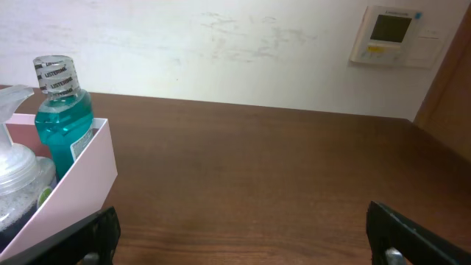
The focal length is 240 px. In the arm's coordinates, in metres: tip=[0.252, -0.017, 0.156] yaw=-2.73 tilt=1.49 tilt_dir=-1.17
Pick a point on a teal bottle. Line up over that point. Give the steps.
Teal bottle: pixel (64, 116)
Where the gripper would land: below the image
Error right in the image ≈ -0.163 m
Error up in the image ≈ 0.144 m
Image right, in the arm's axes = (cos(yaw), sin(yaw)) = (cos(-2.73), sin(-2.73)) = (-0.916, -0.400)
Image up, in the arm's axes = (-sin(yaw), cos(yaw)) = (0.400, -0.916)
Move = error right * image right + error up * image up = -0.163 * (-0.916, -0.400) + 0.144 * (0.400, -0.916) = (0.207, -0.067) m
Target = tip + move = (0.252, -0.017) + (0.207, -0.067) = (0.459, -0.084) m
Distance to move = sqrt(0.207^2 + (-0.067)^2) = 0.218 m
Lined up before moving (within 0.02 m)? 0.218 >= 0.02, so no
